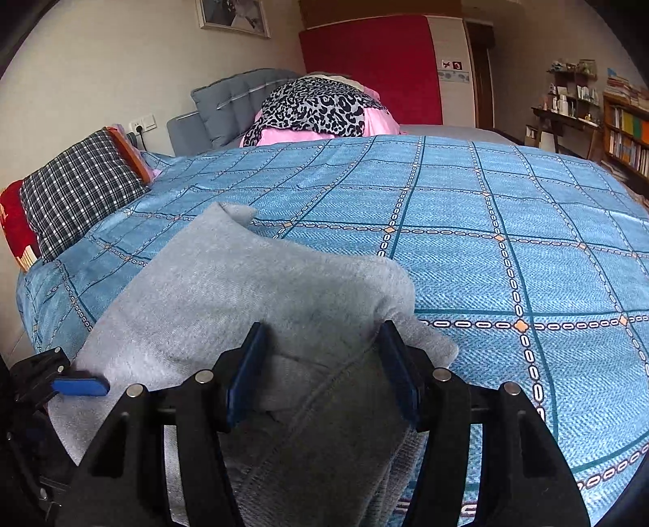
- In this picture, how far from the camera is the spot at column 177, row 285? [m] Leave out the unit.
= 0.151
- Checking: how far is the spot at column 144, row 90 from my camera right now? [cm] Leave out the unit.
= 89.5
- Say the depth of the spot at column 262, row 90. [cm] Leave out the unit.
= 160.9
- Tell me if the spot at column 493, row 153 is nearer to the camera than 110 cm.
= yes
